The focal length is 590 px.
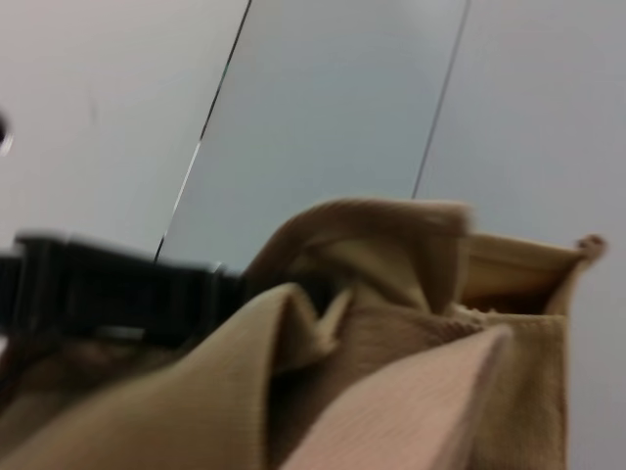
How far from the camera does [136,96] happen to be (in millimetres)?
840

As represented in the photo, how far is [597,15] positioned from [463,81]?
0.472ft

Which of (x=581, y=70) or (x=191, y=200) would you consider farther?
(x=191, y=200)

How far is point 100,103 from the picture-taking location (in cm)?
80.2

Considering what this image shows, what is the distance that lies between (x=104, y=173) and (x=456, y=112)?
0.476 meters

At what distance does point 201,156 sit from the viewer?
912 mm

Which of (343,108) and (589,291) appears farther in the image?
(343,108)

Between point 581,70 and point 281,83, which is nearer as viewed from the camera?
point 581,70

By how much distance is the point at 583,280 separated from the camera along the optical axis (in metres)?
0.518

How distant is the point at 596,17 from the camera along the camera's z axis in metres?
0.598

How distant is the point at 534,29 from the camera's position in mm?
635

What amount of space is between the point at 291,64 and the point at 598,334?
0.559m

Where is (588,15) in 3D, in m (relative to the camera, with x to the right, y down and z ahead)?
(0.272, -0.224, 0.604)

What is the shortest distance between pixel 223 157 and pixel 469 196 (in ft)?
1.335

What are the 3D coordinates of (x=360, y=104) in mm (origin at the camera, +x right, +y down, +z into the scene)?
(52, -167, 747)

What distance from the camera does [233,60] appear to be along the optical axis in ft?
3.112

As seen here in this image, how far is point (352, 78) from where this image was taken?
30.37 inches
